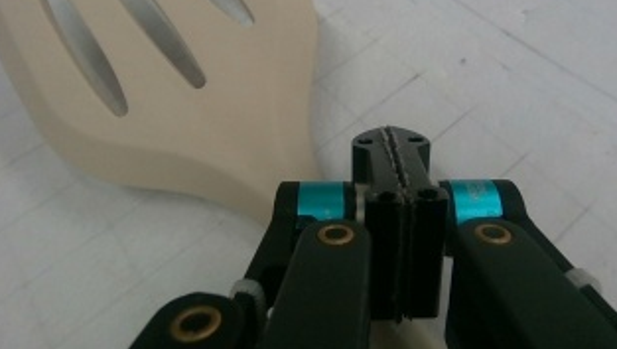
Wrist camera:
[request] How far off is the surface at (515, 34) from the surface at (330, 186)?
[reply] 90 millimeters.
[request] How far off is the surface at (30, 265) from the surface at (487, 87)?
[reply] 132 millimeters.
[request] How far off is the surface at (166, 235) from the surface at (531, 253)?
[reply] 88 millimeters.
